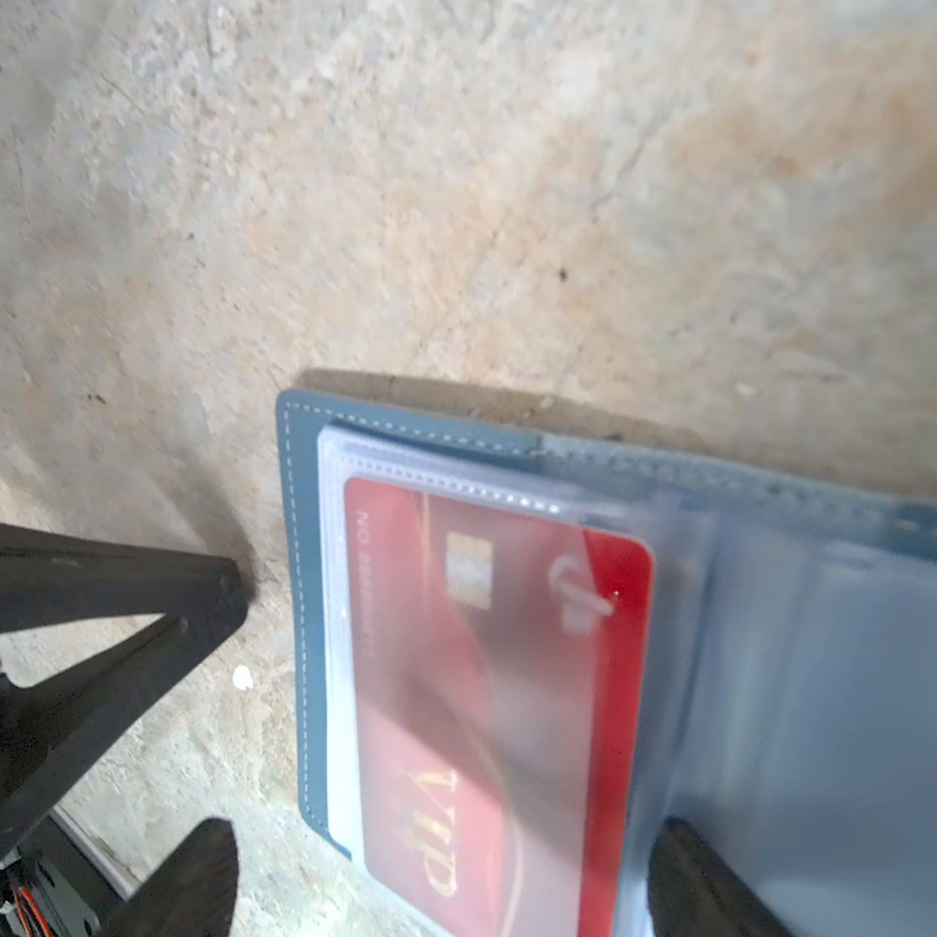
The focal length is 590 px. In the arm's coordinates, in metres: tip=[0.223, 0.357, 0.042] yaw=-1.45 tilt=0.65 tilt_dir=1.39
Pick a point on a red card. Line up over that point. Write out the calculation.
Red card: at (495, 695)
Going straight down, the gripper lands at: (472, 799)
Offset right in the image: about 0.004 m
Offset up in the image: about 0.021 m
Image right, in the arm's axes = (cos(yaw), sin(yaw)) = (cos(-1.45), sin(-1.45)) = (0.121, -0.993)
Image up, in the arm's axes = (-sin(yaw), cos(yaw)) = (0.993, 0.121)
Move = offset right * image right + offset up * image up = 0.004 * (0.121, -0.993) + 0.021 * (0.993, 0.121) = (0.021, -0.001) m
New position = tip + move = (0.223, 0.357) + (0.021, -0.001) = (0.244, 0.356) m
Distance to move = sqrt(0.021^2 + (-0.001)^2) = 0.021 m
Lined up to begin with (within 0.02 m)? 0.021 >= 0.02, so no
